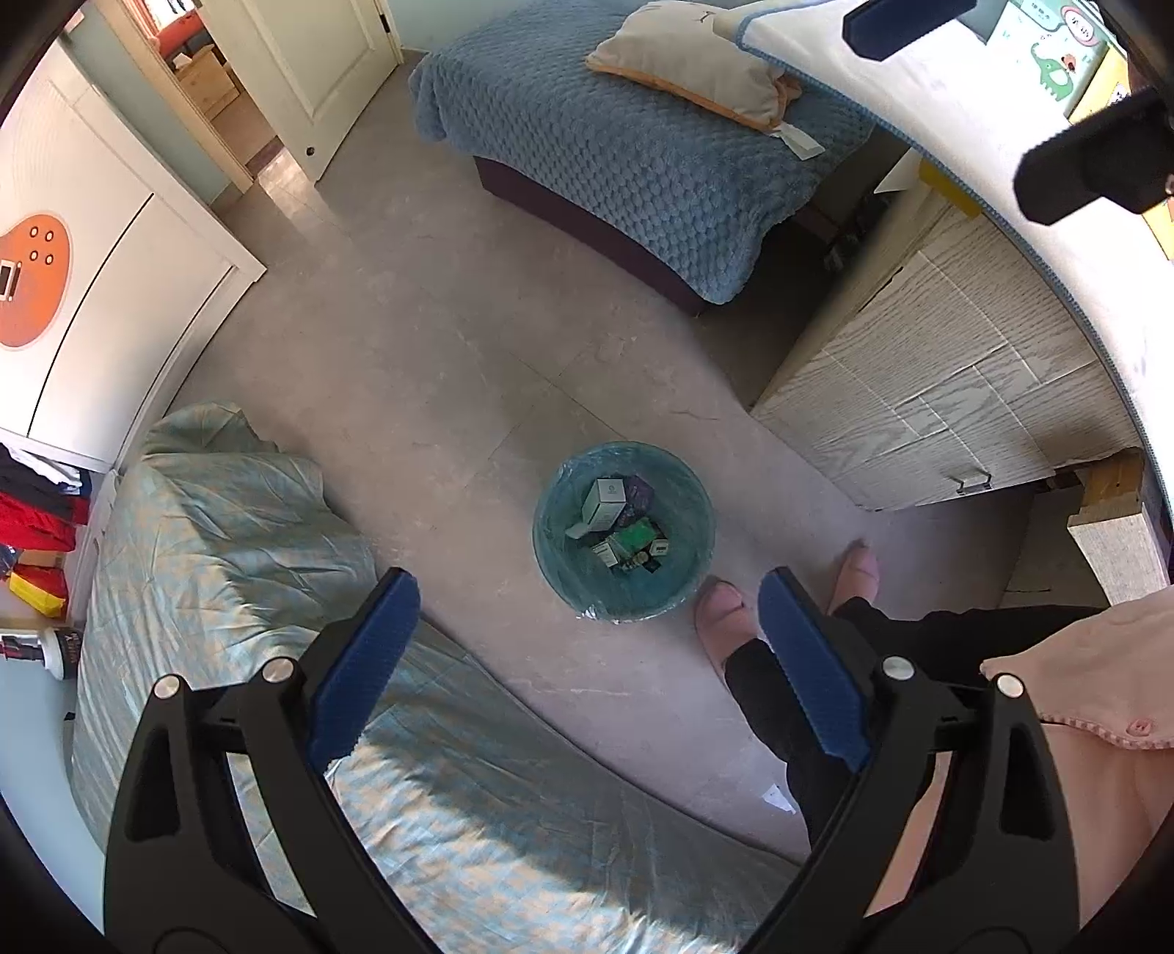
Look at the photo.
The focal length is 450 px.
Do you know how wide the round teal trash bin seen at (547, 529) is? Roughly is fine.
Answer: 24cm
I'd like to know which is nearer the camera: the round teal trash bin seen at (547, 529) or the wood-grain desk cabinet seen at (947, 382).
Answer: the wood-grain desk cabinet
